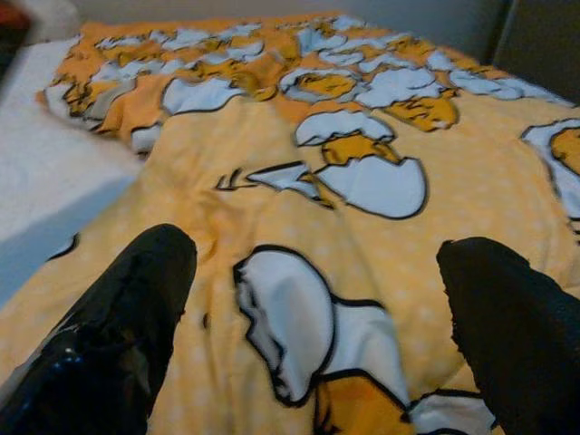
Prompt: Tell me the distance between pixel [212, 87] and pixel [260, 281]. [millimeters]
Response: 315 millimeters

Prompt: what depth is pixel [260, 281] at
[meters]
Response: 0.282 meters

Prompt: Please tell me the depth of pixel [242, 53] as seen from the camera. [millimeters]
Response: 857 millimeters

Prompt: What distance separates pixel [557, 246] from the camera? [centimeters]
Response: 35.0 centimeters

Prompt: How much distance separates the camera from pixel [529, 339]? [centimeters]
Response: 6.7 centimeters

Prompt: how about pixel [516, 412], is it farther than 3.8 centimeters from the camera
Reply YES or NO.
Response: YES

